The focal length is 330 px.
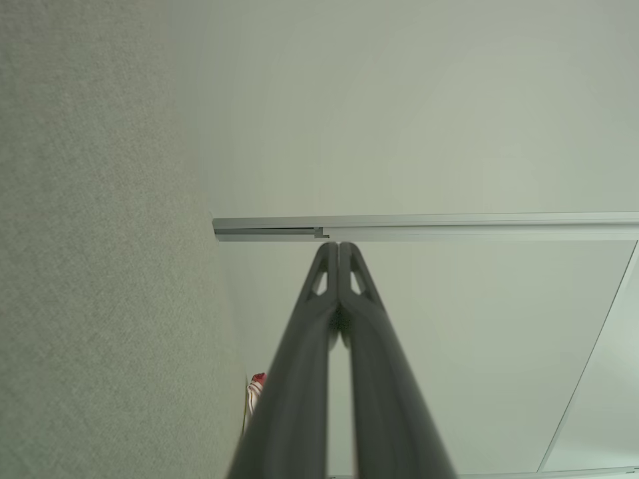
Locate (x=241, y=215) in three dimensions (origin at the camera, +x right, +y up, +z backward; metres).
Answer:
(-0.177, 0.058, -0.771)

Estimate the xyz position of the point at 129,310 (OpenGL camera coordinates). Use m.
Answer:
(-0.140, -0.052, -0.254)

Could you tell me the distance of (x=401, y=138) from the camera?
0.655 m

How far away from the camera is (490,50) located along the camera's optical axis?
566mm

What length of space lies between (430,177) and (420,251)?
18.8 centimetres

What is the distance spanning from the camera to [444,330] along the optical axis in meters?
0.893

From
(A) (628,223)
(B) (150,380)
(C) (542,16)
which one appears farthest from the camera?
(A) (628,223)

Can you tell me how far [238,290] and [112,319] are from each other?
0.650 meters

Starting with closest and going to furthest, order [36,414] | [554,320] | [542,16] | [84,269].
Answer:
[36,414], [84,269], [542,16], [554,320]

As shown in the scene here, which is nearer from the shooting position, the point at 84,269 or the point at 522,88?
the point at 84,269

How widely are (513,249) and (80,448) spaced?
2.750 feet

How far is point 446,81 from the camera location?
1.966 ft

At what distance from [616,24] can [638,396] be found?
1.117 meters

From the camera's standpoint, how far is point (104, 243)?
0.756 feet

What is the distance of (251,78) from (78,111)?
0.479 meters

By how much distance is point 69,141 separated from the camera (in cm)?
20.1

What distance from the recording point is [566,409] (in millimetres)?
1013

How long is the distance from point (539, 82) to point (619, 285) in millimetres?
582

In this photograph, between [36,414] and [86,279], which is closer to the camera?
[36,414]

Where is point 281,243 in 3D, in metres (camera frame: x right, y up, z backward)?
(-0.090, -0.008, -0.802)

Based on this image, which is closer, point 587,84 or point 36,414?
point 36,414

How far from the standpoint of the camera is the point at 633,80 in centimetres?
56.5

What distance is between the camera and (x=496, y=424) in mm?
1060
